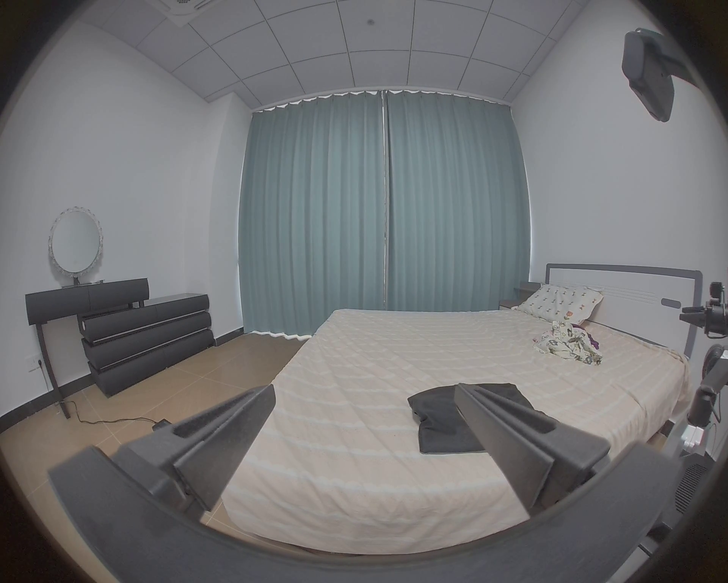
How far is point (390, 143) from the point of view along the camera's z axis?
1771 millimetres

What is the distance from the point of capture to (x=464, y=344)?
87.4cm

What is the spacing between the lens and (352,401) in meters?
0.498

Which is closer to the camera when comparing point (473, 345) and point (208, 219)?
point (473, 345)

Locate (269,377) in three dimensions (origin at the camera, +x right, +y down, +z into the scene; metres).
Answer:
(-0.680, 0.620, 1.281)

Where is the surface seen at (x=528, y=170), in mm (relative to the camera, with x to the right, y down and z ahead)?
(1844, -1349, 1573)

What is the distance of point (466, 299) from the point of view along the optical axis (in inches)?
74.84

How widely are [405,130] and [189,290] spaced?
286.8cm

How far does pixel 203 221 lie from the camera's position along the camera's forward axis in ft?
5.098

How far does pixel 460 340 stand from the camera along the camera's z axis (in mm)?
931

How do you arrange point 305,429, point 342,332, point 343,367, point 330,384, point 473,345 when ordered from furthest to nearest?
point 342,332 > point 473,345 > point 343,367 > point 330,384 > point 305,429

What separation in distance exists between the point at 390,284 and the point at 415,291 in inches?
10.27

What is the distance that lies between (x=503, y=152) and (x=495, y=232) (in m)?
0.981

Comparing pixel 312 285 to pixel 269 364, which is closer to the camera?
pixel 269 364

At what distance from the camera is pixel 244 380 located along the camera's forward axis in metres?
1.187

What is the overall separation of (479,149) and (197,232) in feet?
10.153

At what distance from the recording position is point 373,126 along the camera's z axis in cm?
175.0

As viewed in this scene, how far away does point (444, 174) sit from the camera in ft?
5.781

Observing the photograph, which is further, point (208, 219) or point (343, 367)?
point (208, 219)

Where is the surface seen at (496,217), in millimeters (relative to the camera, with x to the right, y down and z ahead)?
(1403, -779, 1760)

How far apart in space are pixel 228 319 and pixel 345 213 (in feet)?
5.568

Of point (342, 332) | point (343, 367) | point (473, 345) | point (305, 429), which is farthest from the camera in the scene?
point (342, 332)

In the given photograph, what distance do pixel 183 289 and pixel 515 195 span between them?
3748mm
